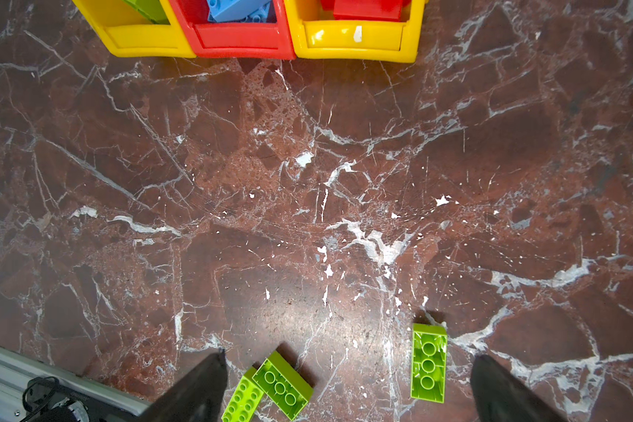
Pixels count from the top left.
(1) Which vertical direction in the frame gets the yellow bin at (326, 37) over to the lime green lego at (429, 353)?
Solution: down
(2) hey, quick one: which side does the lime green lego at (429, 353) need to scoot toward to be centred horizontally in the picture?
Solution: left
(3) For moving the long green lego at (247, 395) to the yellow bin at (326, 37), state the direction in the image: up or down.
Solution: up
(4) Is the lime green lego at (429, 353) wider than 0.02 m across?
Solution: yes
